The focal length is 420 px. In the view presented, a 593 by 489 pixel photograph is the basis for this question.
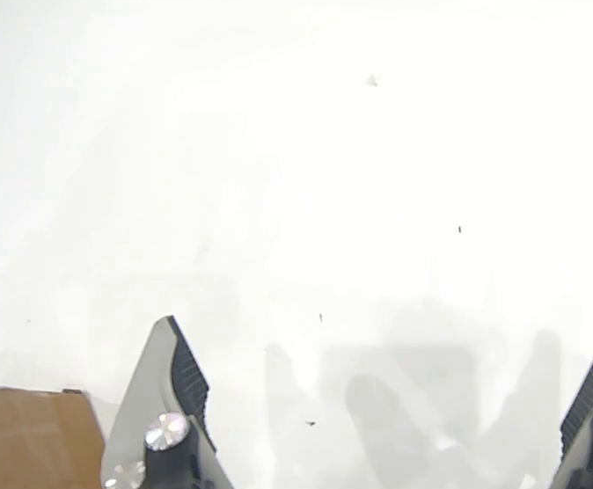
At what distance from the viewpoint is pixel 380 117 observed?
0.23 meters

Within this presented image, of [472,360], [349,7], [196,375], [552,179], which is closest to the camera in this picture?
[196,375]

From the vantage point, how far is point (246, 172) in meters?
0.25

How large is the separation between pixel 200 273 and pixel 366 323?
9.2 centimetres

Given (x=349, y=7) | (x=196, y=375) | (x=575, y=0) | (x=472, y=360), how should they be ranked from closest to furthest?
1. (x=196, y=375)
2. (x=472, y=360)
3. (x=575, y=0)
4. (x=349, y=7)

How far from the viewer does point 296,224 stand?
222 mm

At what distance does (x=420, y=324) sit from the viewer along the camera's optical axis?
0.18 metres

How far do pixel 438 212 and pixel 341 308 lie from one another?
0.07 m

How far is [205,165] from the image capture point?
0.26 metres

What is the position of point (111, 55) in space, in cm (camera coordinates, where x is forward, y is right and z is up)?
(33.0, -12.7, 13.2)

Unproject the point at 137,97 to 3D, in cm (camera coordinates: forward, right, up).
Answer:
(30.2, -10.0, 9.5)

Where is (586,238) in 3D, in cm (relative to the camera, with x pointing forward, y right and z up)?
(17.0, 13.0, 0.4)

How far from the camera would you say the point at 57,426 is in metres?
0.19

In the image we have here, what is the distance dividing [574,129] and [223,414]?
21.7 centimetres

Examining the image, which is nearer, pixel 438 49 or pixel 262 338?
pixel 262 338

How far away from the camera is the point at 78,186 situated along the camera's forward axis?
284mm

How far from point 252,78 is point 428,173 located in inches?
5.14

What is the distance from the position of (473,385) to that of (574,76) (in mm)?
170

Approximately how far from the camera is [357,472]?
163 mm

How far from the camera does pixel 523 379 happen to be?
0.15 meters

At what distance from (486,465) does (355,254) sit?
109 mm

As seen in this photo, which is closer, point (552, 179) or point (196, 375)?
point (196, 375)

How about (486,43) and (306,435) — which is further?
(486,43)
